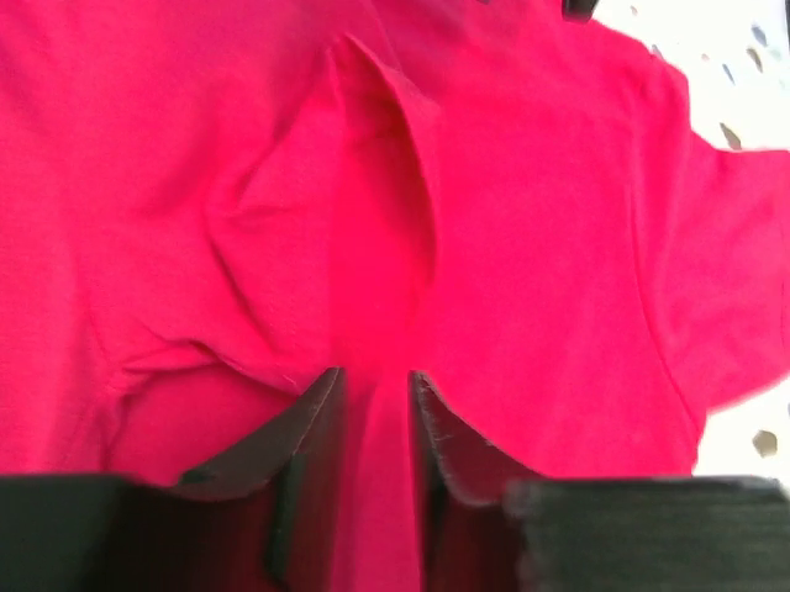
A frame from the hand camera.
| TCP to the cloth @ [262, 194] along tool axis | 67 mm |
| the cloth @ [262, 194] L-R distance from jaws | 43 mm to the left |
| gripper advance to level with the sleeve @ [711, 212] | 122 mm |
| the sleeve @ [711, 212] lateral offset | 173 mm to the right |
